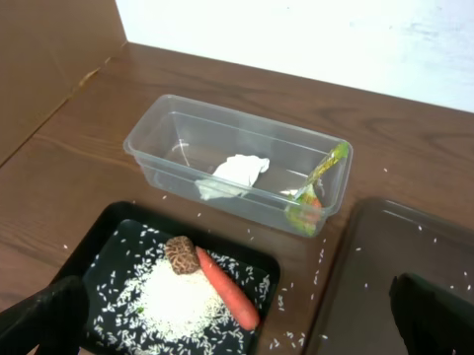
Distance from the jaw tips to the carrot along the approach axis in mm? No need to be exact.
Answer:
around 216 mm
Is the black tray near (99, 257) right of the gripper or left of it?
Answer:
left
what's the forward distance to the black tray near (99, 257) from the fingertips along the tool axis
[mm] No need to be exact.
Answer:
around 290 mm
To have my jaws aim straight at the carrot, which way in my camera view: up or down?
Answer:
down
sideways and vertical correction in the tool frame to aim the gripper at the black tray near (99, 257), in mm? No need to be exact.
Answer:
205 mm to the left, 233 mm down
